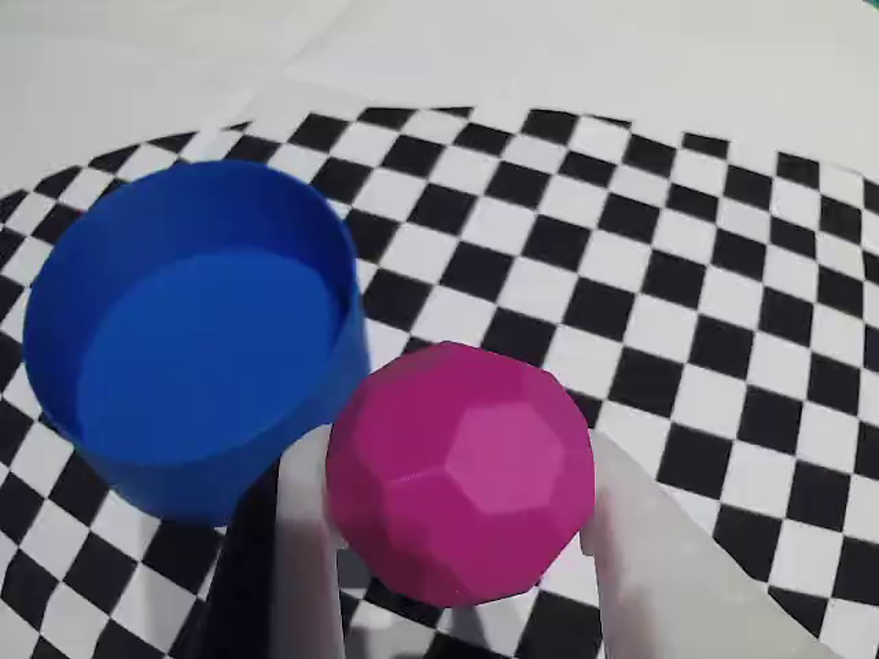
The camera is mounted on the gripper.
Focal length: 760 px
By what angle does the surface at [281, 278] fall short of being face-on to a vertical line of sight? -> 2 deg
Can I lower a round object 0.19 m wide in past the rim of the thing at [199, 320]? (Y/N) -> N
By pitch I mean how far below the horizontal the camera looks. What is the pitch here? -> 55 deg
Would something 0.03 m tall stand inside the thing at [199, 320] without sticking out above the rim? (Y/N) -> Y
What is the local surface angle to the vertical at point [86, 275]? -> 1 deg
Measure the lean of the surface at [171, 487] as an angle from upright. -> 2 deg
